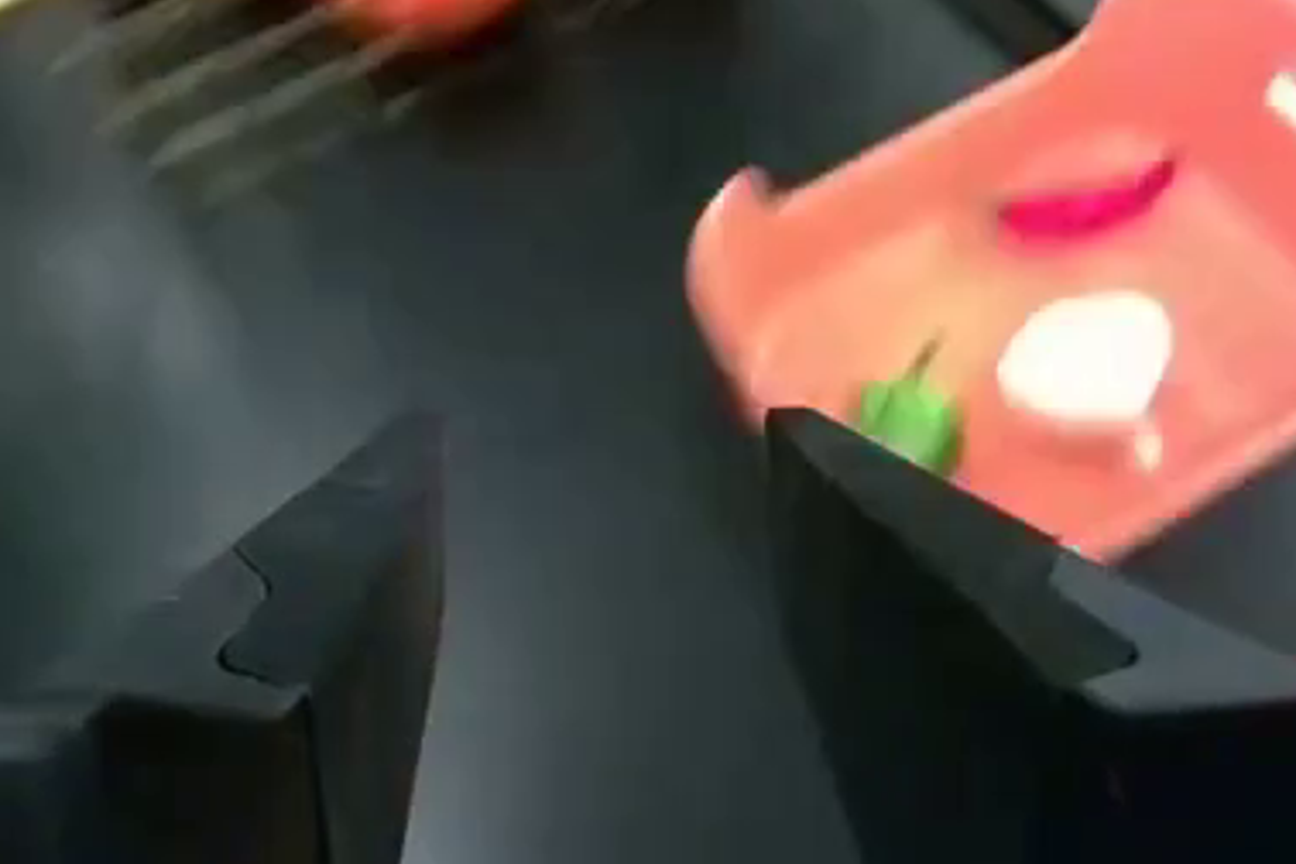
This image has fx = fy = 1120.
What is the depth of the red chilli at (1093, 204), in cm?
28.0
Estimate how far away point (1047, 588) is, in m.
0.07
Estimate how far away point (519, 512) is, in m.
0.28
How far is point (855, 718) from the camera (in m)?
0.09
